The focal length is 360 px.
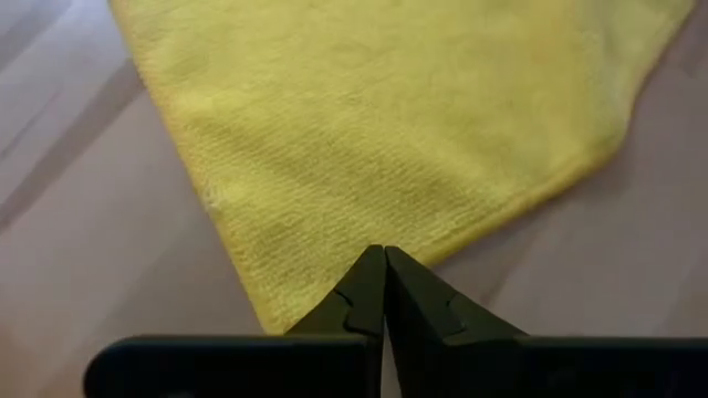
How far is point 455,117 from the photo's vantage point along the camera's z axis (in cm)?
10.9

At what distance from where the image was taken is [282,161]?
0.11 metres

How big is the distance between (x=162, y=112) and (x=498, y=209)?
4.06 inches

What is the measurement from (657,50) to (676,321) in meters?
0.08

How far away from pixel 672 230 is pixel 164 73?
0.517ft

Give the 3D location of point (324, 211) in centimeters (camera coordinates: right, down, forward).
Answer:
(-0.9, 0.3, 10.4)

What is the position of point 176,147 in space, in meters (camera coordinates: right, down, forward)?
(-0.053, -0.016, 0.105)

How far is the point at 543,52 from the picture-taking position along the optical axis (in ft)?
0.37

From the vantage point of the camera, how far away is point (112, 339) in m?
0.10

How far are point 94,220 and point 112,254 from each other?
0.037 ft

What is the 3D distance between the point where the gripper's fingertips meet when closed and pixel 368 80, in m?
0.06

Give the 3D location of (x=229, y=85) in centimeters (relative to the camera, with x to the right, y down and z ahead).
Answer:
(-4.0, -3.6, 11.1)

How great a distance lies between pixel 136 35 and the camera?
111 millimetres

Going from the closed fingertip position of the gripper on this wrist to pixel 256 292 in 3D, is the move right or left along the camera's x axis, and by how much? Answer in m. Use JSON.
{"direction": "left", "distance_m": 0.038}

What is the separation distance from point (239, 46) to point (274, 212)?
0.06m

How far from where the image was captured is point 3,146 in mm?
103

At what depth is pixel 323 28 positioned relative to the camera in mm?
116

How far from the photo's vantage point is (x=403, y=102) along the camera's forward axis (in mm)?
111

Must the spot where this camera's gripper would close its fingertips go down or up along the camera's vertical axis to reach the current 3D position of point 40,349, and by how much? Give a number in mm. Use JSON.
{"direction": "down", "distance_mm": 20}

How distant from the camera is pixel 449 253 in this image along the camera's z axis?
0.331 feet

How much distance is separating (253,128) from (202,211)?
0.03 metres

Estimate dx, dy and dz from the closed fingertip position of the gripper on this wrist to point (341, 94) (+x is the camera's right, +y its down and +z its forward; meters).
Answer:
(-0.015, -0.053, 0.002)
